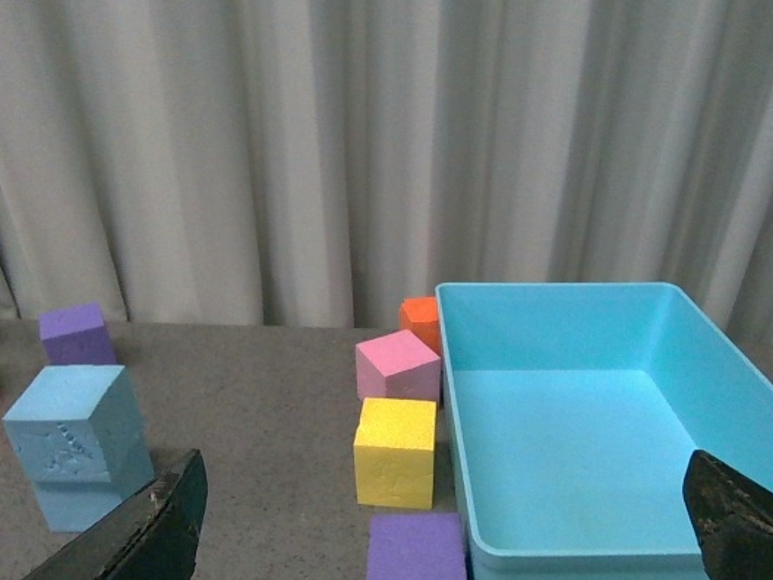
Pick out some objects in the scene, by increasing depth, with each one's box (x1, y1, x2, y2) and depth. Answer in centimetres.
- light blue block: [3, 366, 154, 530]; 38.9 cm
- yellow block: [354, 397, 436, 510]; 43.5 cm
- pink block: [356, 330, 441, 401]; 52.1 cm
- purple block: [40, 303, 117, 365]; 58.1 cm
- orange block: [400, 296, 442, 356]; 60.8 cm

